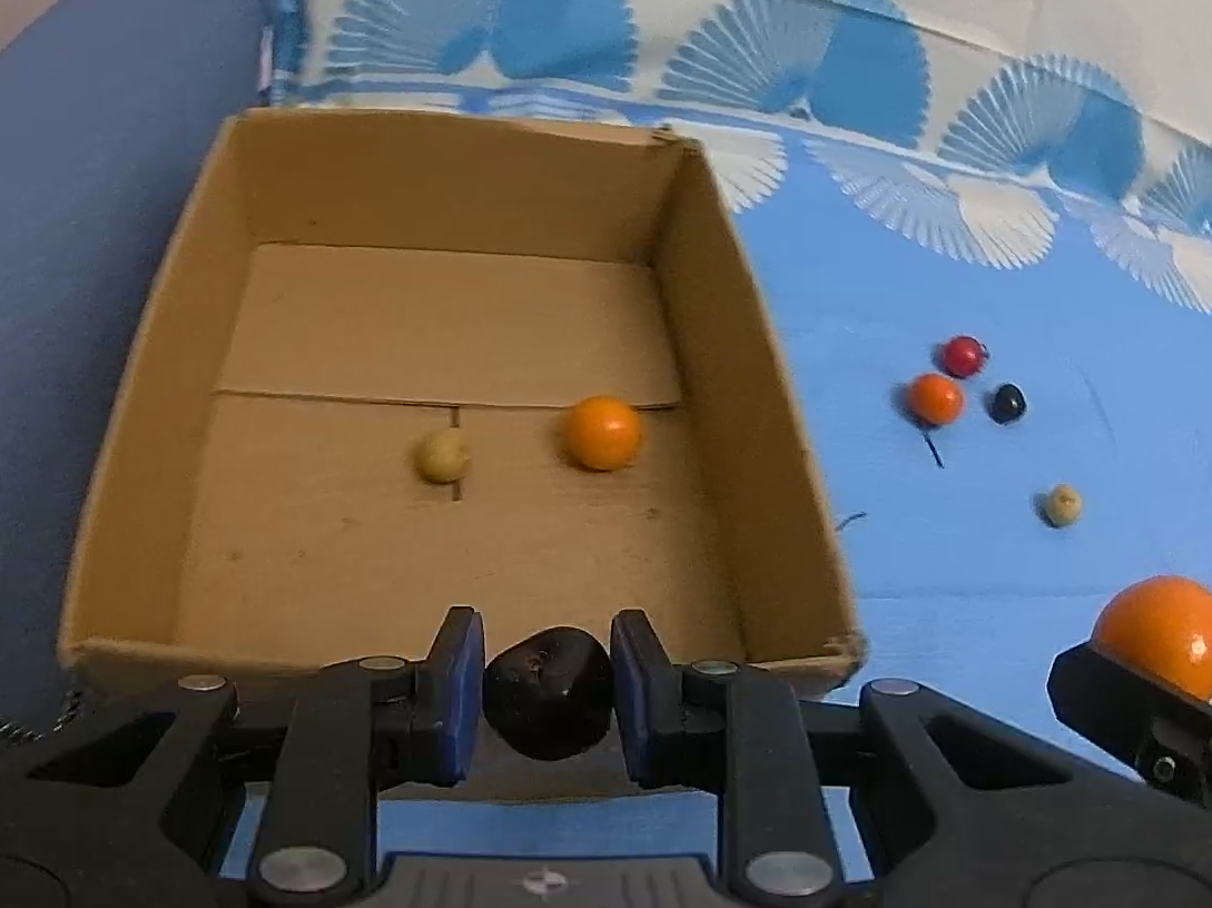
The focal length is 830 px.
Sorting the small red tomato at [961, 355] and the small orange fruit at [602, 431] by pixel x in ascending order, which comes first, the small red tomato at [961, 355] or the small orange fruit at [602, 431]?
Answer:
the small orange fruit
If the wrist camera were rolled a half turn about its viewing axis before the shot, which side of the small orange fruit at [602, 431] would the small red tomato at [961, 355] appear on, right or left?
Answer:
left
